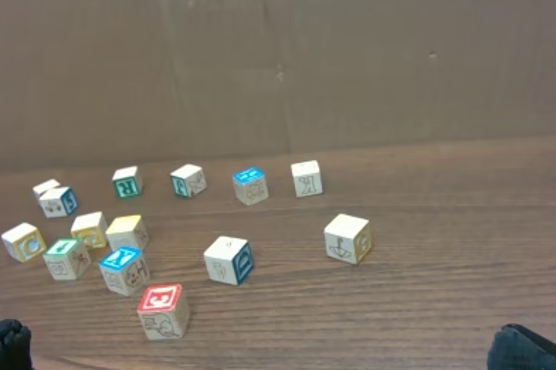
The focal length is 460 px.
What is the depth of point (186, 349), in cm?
34.7
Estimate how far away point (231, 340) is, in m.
0.348
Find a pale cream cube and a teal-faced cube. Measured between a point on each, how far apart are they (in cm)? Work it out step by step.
Pale cream cube: at (305, 170), depth ≈ 51.7 cm
Teal-faced cube: at (125, 270), depth ≈ 41.1 cm
Difference in the image plane ≈ 19.2 cm
Depth difference = 51.7 - 41.1 = 10.6 cm
Distance = sqrt(difference in the image plane^2 + depth difference^2) = sqrt(19.2^2 + 10.6^2) = 21.9 cm
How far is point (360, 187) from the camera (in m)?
0.523
